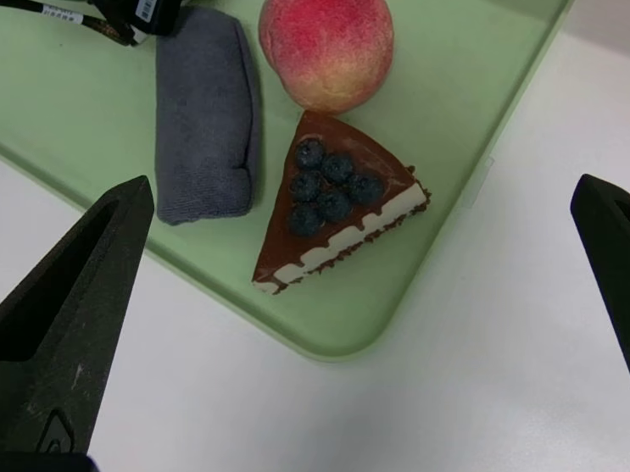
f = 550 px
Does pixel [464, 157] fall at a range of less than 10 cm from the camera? No
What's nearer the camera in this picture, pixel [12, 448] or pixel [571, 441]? pixel [12, 448]
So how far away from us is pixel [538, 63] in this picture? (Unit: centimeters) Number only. 29.7
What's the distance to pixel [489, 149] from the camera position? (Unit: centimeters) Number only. 29.2
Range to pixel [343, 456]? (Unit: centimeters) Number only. 28.1
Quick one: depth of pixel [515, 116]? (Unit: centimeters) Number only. 29.9
